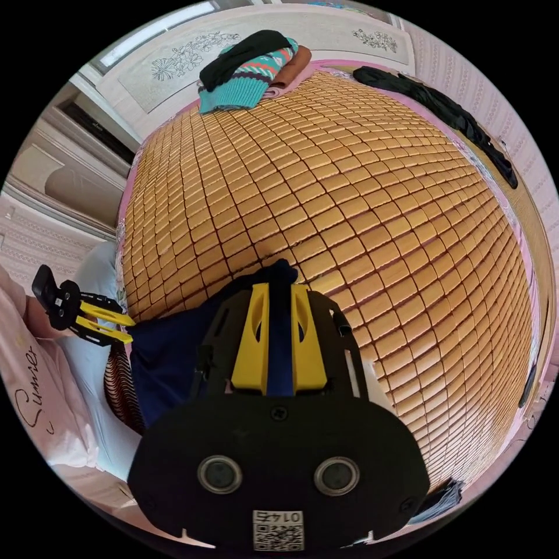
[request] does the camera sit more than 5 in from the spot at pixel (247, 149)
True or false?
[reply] True.
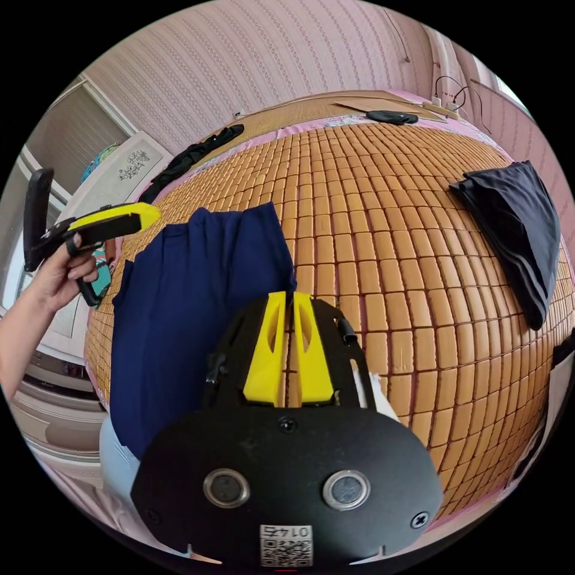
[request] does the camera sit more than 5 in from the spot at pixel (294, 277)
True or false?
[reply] True.
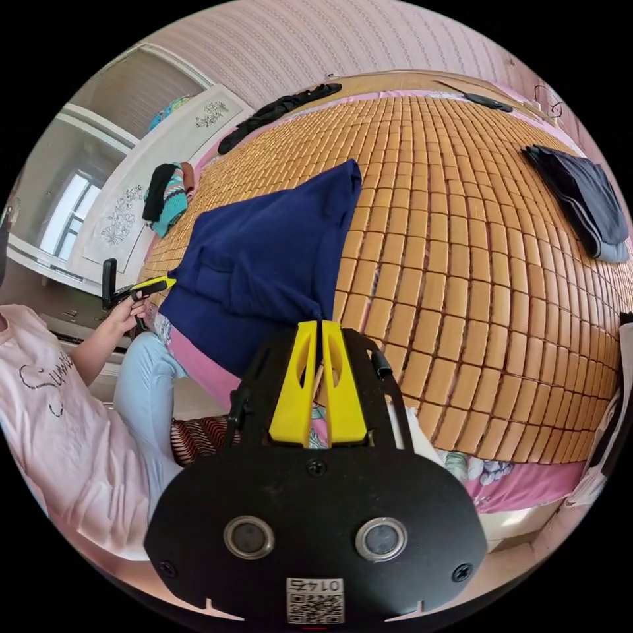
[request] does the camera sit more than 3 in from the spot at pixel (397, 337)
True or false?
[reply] True.
